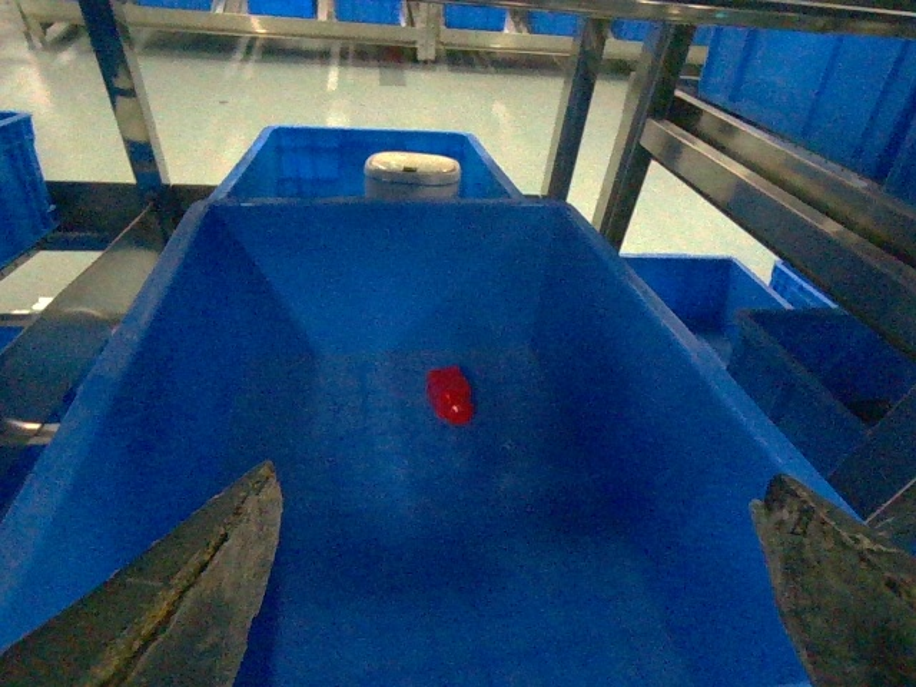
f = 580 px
> Do you know how far the fingertips are from the red block?
Options: 0.438m | 0.266m
0.438m
